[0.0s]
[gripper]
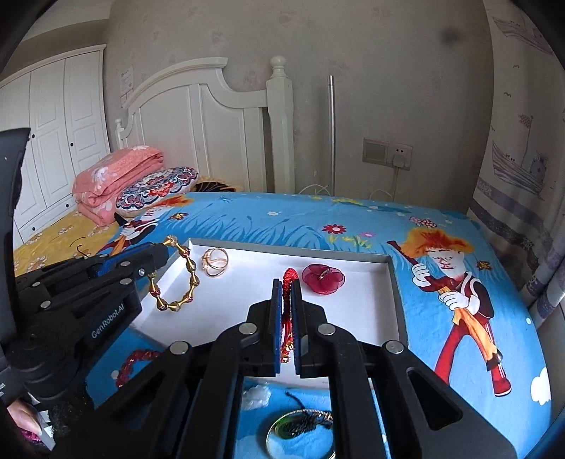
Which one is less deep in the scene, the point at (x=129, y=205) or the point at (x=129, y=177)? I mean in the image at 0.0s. The point at (x=129, y=205).
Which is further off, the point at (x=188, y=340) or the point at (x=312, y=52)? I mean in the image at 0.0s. The point at (x=312, y=52).
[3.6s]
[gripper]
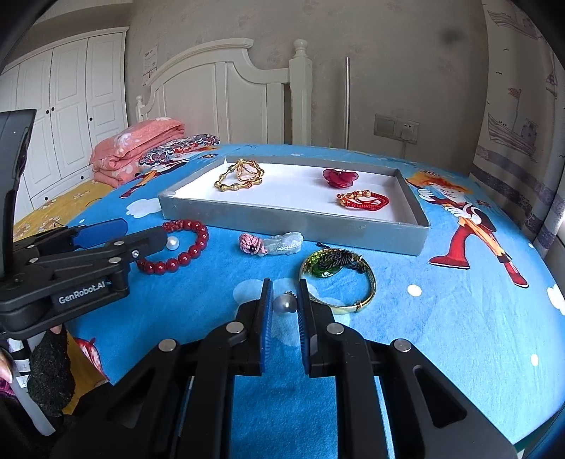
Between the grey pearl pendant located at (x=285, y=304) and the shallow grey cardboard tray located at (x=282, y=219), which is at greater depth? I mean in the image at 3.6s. The shallow grey cardboard tray.
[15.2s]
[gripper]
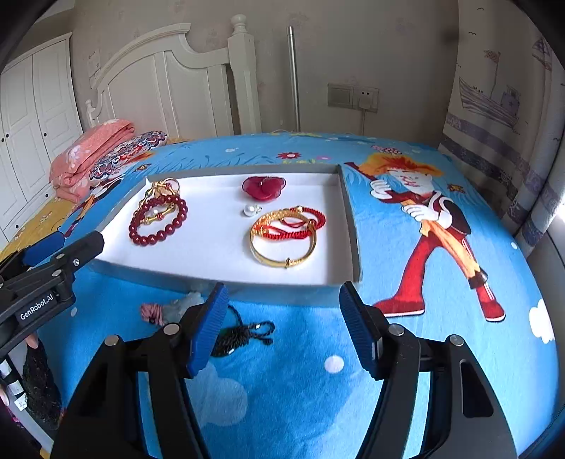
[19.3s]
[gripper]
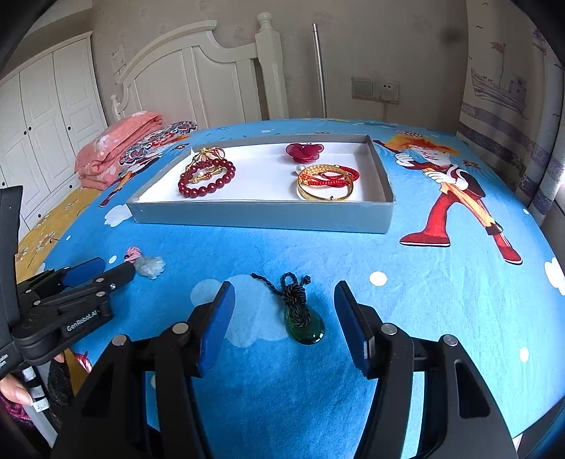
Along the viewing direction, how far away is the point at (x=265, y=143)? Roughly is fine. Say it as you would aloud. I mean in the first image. Eighty-one centimetres.
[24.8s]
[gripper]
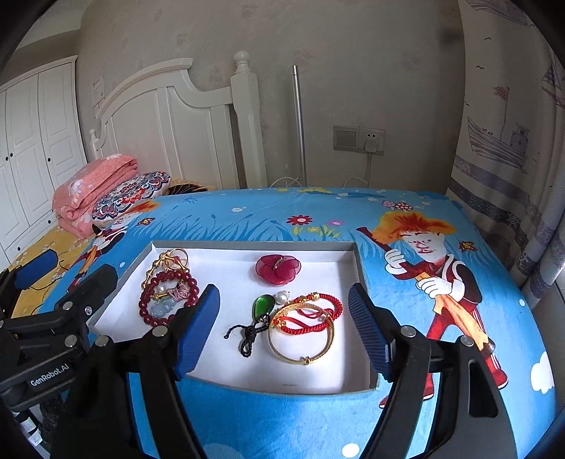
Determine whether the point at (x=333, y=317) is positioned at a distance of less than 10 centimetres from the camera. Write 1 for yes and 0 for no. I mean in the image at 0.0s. 0
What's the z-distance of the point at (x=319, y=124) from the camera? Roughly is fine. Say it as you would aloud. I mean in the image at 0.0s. Seventy-one centimetres.
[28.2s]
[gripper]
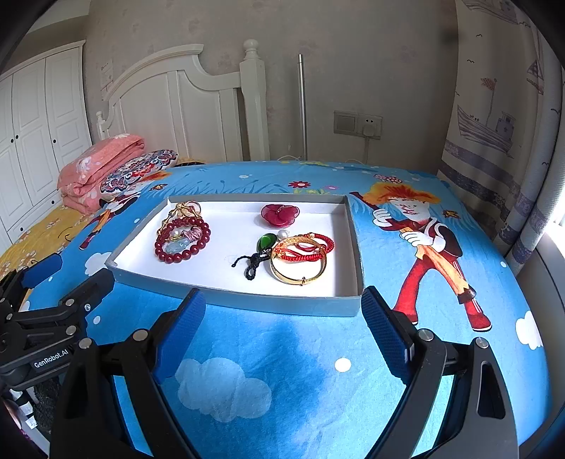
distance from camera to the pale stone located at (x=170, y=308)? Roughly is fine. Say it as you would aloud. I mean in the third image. Fourteen centimetres.
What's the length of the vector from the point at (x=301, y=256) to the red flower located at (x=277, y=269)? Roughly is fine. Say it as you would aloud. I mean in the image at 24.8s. Four centimetres.
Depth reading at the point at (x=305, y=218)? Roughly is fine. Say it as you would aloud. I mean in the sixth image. Thirty centimetres.
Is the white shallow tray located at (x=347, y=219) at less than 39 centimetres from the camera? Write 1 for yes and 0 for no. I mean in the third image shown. 1
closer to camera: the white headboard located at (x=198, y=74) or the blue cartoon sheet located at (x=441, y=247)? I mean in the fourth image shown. The blue cartoon sheet.
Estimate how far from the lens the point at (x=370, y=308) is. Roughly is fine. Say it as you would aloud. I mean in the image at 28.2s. Nine centimetres.
